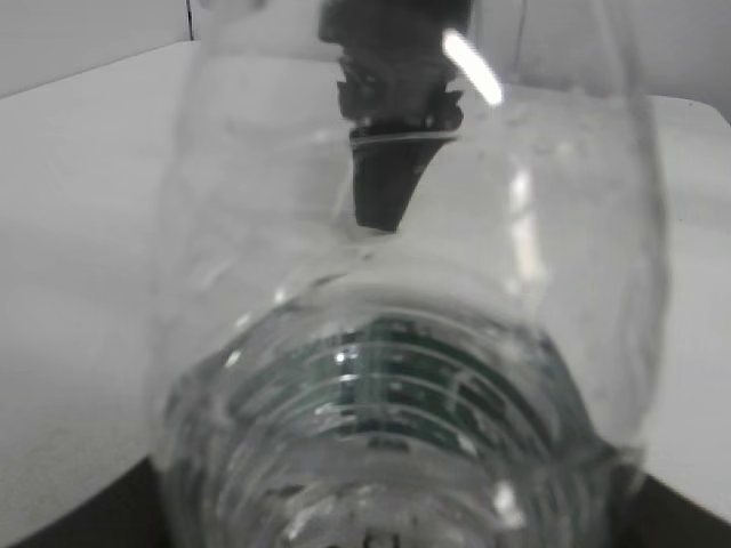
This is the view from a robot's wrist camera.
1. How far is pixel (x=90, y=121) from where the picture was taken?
421 millimeters
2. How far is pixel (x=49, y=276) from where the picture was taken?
250 millimeters
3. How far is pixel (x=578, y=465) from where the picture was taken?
83 millimeters
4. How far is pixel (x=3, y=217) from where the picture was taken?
293 millimeters
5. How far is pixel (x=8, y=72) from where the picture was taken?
459 millimeters
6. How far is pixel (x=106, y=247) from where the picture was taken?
274 millimeters
